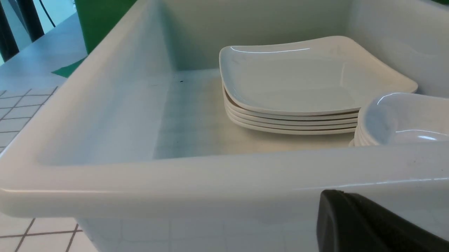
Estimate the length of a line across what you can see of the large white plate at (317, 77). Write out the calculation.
Real span ~ 23.0 cm
Edge pixels: (223, 85), (392, 69)
Span in pixels = sqrt((392 - 223)**2 + (85 - 69)**2) = 170 px
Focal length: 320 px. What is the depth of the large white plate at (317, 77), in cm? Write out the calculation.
Distance from the camera = focal length * real span / span in pixels = 320 * 23.0 / 170 = 43.3 cm
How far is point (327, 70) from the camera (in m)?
0.48
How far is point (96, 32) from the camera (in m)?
0.60
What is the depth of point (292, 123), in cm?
37.1
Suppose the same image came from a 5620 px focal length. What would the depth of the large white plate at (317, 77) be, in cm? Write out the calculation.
Distance from the camera = focal length * real span / span in pixels = 5620 * 23.0 / 170 = 760.4 cm
